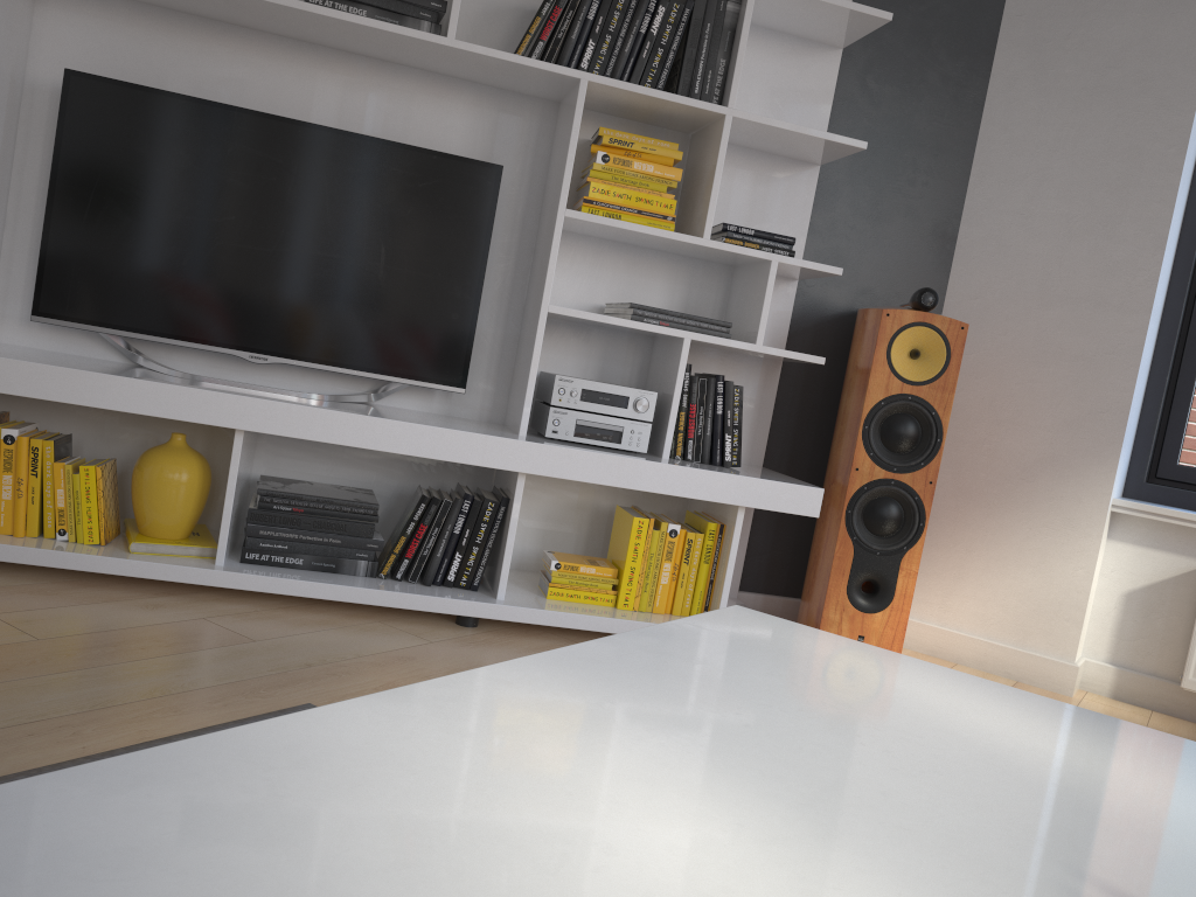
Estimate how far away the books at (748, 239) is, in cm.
292.5
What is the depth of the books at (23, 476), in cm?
249.8
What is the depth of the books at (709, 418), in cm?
297.4
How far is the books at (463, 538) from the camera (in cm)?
277.9
